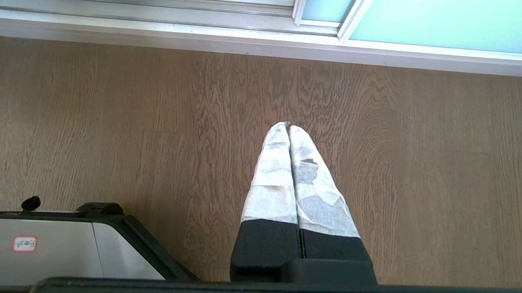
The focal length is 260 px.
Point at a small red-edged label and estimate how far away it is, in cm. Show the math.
Position in the image: (24, 242)
Endpoints: (13, 243), (36, 243)
Apparent span = 36 - 13 = 23 px
True span ≈ 3.3 cm
Depth = focal length * true span / apparent span = 260 * 3.3 / 23 = 37.3 cm
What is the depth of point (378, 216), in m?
0.655
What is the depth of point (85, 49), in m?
0.655
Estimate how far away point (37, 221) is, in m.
0.380
